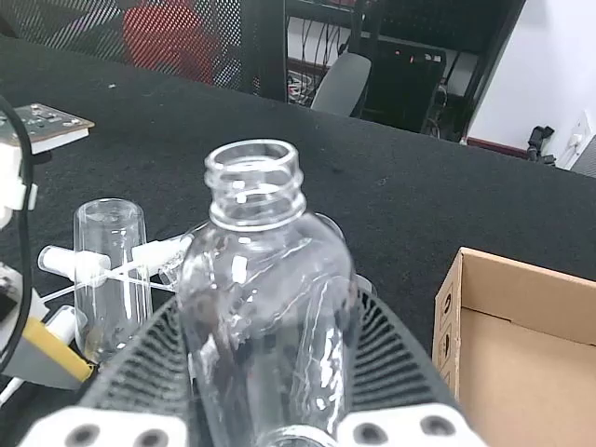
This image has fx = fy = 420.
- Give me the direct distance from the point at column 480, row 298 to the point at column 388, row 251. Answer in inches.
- 2.8 inches
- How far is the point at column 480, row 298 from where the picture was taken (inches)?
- 10.8 inches
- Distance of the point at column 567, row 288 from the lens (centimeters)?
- 25.0 centimeters
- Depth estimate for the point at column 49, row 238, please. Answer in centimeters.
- 31.6 centimeters
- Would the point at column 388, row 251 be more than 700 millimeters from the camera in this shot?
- no
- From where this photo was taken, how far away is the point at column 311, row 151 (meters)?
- 0.407 meters
